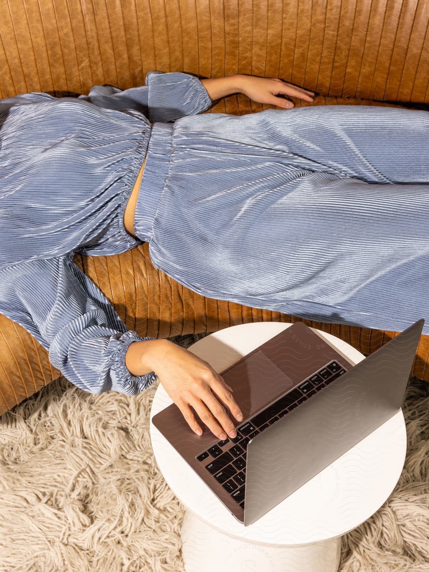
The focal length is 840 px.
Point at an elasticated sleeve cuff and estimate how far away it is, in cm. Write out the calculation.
Pixel: (122, 369)
Edge pixels: (120, 333), (133, 394)
Span in the image = √((133 − 120)² + (394 − 333)²) = 62 px
Real span ≈ 8.8 cm
Depth = focal length × real span / span in the image = 840 × 8.8 / 62 = 119.2 cm
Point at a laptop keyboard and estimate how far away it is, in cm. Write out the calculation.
Pixel: (237, 446)
Edge pixels: (214, 477), (335, 361)
Span in the image = √((335 − 214)² + (477 − 361)²) = 168 px
Real span ≈ 22.1 cm
Depth = focal length × real span / span in the image = 840 × 22.1 / 168 = 110.5 cm
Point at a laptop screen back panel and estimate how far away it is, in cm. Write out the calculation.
Pixel: (328, 424)
Edge pixels: (244, 510), (423, 325)
Span in the image = √((423 − 244)² + (510 − 325)²) = 257 px
Real span ≈ 30.7 cm
Depth = focal length × real span / span in the image = 840 × 30.7 / 257 = 100.3 cm
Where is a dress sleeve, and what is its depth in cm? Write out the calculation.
Pixel: (156, 96)
Edge pixels: (78, 97), (208, 96)
Span in the image = √((208 − 78)² + (97 − 96)²) = 130 px
Real span ≈ 23.3 cm
Depth = focal length × real span / span in the image = 840 × 23.3 / 130 = 150.6 cm
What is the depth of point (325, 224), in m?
1.198
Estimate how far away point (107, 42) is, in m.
1.535
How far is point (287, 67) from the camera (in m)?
1.613
